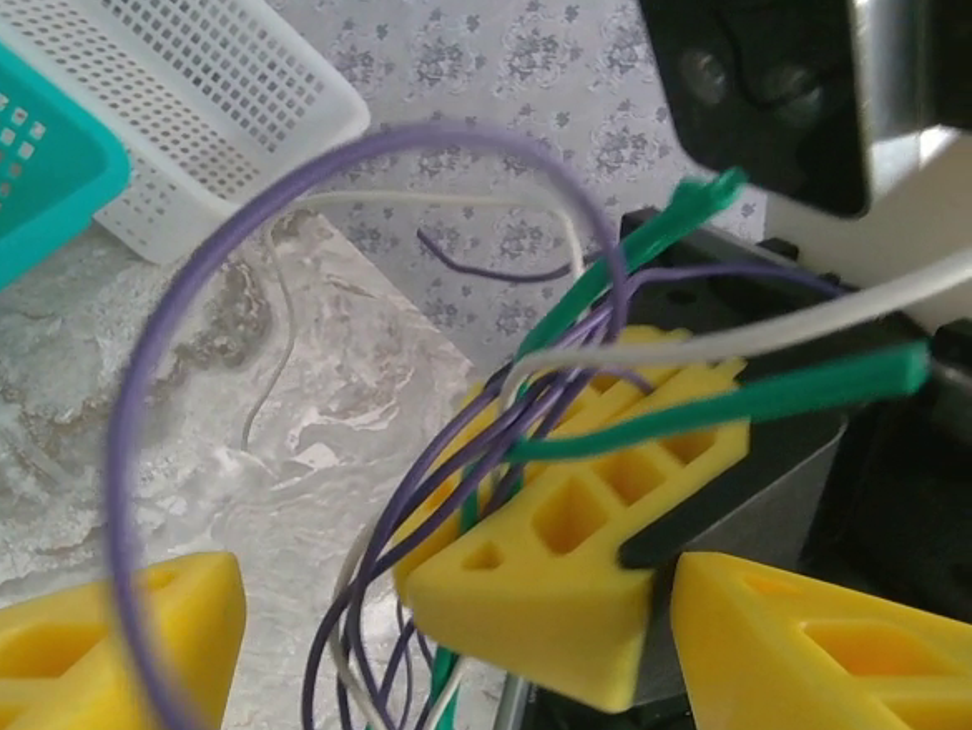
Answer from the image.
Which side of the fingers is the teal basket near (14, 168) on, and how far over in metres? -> Left by 0.24 meters
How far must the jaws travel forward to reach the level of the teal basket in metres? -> 0.28 meters
